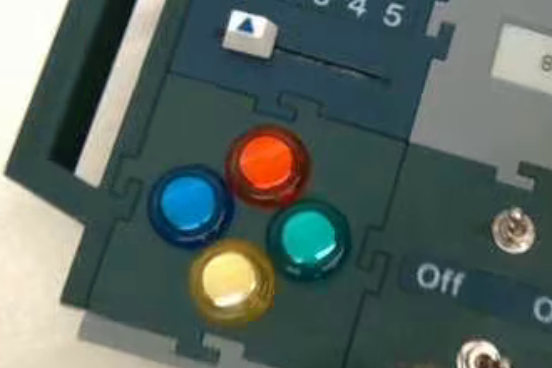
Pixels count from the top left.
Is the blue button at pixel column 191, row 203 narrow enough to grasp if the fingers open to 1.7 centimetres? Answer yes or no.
no
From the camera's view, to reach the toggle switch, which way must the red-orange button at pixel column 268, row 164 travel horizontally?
right
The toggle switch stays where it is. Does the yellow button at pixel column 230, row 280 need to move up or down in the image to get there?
down
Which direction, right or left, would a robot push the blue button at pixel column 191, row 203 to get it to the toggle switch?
right
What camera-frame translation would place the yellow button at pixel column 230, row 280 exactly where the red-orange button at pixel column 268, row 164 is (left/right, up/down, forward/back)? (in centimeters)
1.3 centimetres to the right; 4.4 centimetres up; 0.7 centimetres forward
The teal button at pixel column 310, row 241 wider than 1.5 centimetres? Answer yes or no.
yes
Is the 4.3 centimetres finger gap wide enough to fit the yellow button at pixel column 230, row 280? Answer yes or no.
yes
